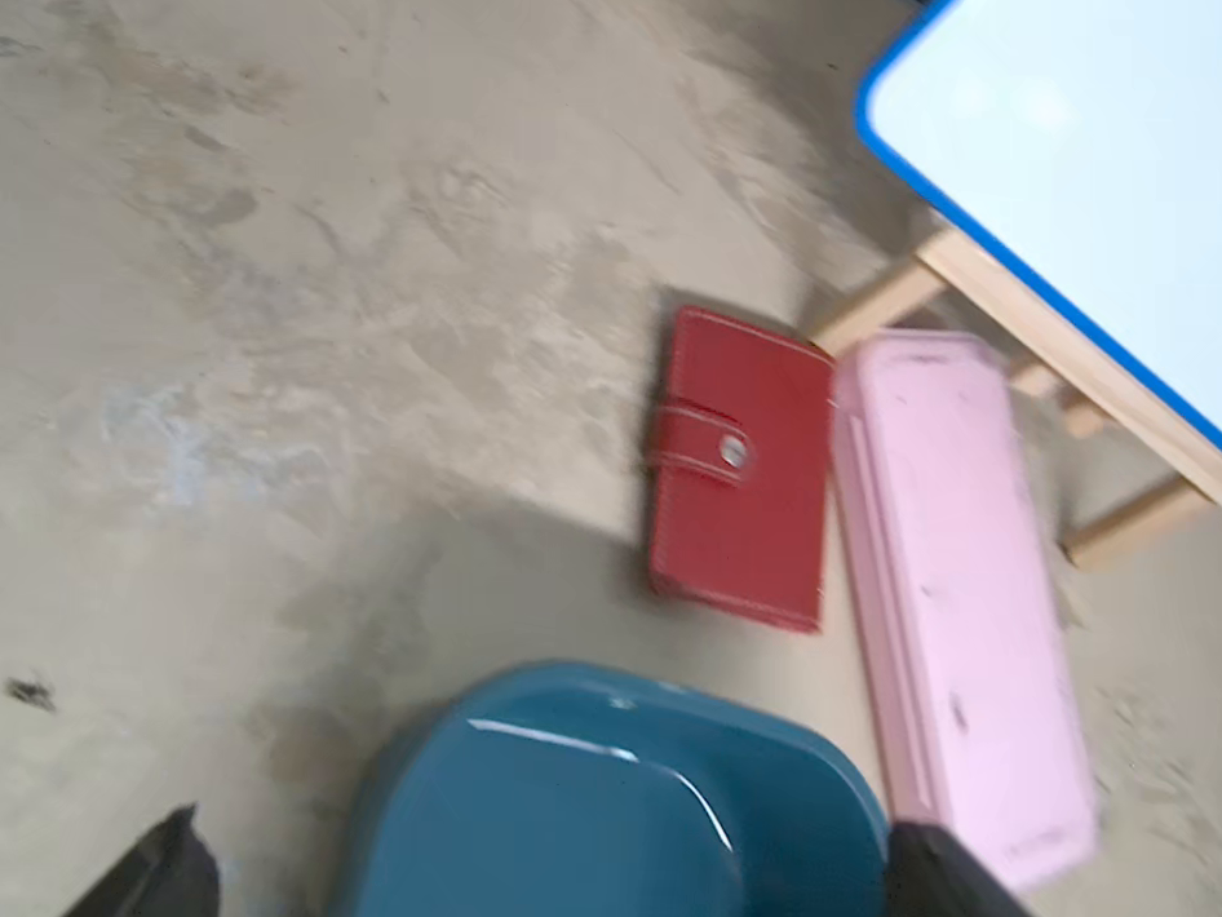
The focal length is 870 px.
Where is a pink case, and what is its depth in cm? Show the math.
Position in the image: (946, 545)
Endpoints: (860, 629), (1051, 590)
Apparent size = √((1051 - 860)² + (629 - 590)²) = 195 px
True size ≈ 7.9 cm
Distance = focal length · true size / apparent size = 870 · 7.9 / 195 = 35.2 cm
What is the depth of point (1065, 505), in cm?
40.9
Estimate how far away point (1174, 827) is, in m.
0.391
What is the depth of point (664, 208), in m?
0.348
